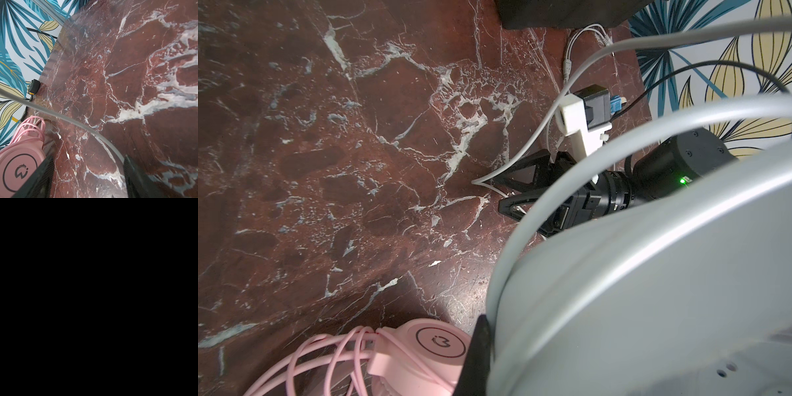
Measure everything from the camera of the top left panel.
how to center the jaws on the ringed emblem at (20, 171)? left or right, up or down, how much
Answer:
left 112 mm and down 103 mm
Along the viewing direction, how far away is the ringed emblem at (20, 171)?
Answer:
about 189 mm
